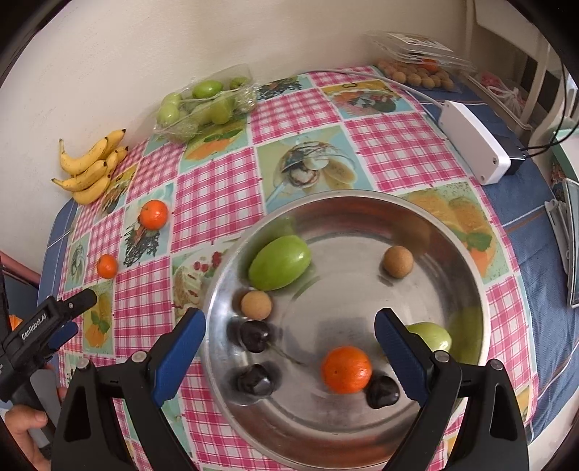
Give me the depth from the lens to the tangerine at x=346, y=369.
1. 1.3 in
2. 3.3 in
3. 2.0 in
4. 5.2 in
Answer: 4
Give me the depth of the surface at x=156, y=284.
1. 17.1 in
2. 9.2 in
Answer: 2
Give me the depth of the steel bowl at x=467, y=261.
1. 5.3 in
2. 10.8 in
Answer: 1
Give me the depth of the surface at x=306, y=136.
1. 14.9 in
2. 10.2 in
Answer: 2
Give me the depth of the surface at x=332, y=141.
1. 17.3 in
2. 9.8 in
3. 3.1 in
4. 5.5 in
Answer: 2
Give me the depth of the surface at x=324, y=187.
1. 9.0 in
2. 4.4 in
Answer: 1
